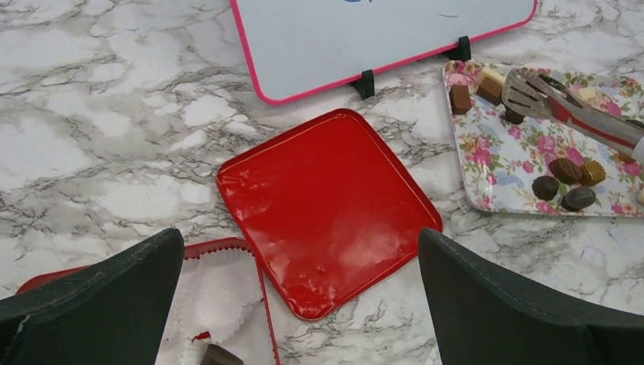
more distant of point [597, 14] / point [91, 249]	Point [597, 14]
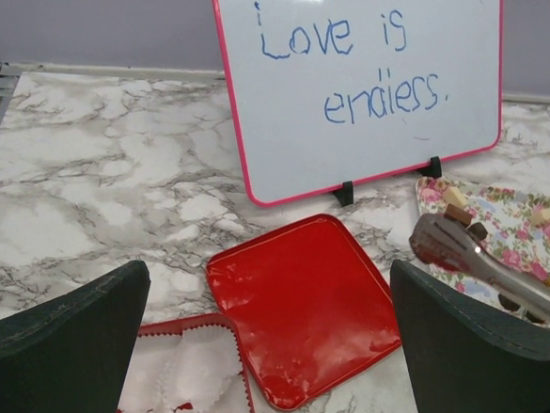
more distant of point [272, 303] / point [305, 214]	Point [305, 214]
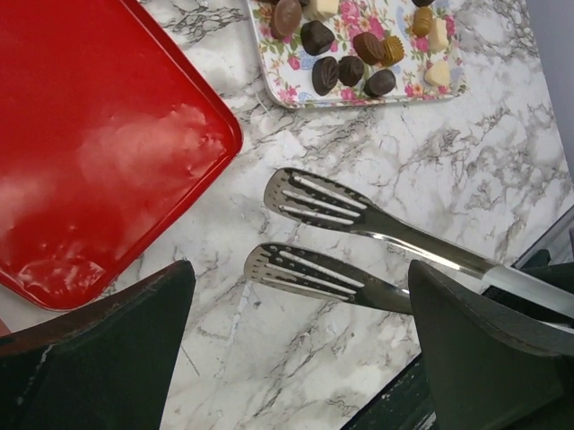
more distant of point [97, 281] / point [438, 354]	Point [97, 281]
